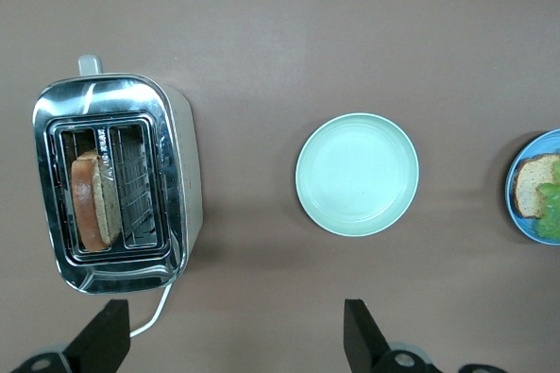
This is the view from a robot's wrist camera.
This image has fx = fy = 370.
> The toaster to the right of the gripper?
No
> With respect to the picture, does the toaster head down or up to reach the bread slice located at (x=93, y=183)?
down
> Is the bread slice over to the right of my hand?
No
> Does pushing the gripper 10 cm ahead make its fingertips undershoot the toaster?
Yes
